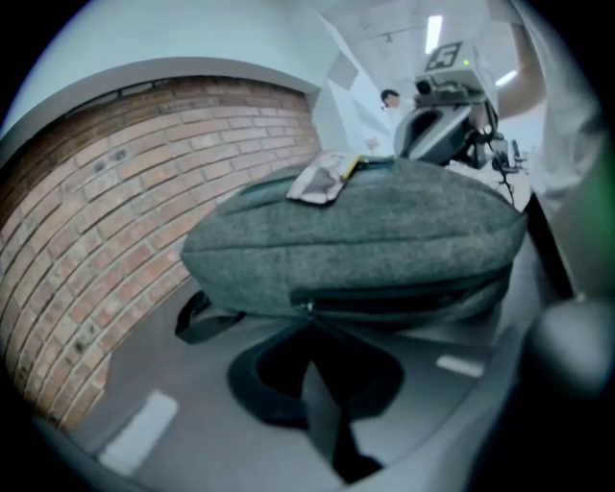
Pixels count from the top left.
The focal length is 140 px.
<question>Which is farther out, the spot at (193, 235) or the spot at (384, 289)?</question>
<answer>spot at (193, 235)</answer>
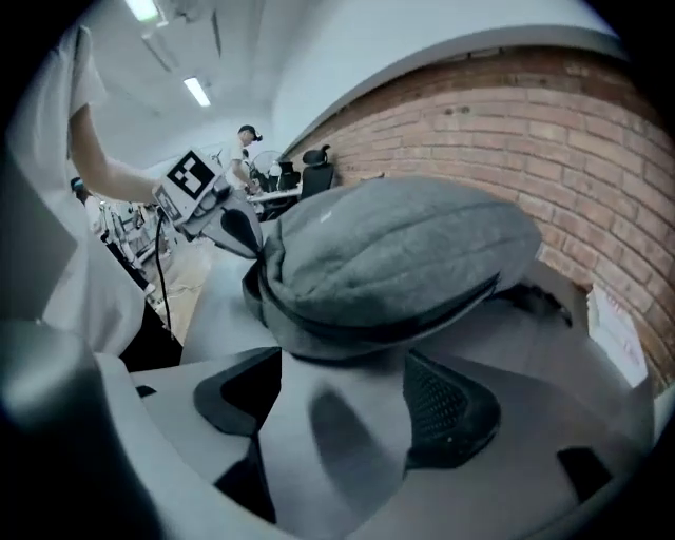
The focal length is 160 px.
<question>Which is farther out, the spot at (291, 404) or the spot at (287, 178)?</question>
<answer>spot at (287, 178)</answer>
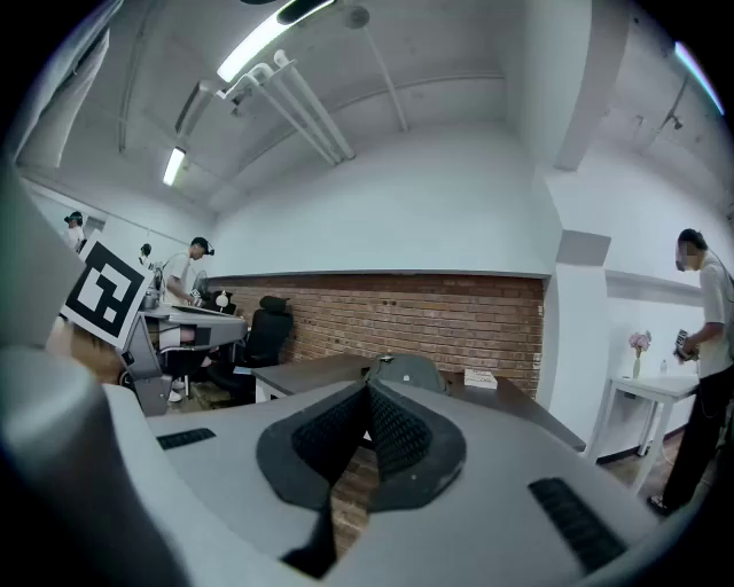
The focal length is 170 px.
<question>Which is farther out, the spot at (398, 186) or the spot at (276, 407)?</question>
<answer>spot at (398, 186)</answer>
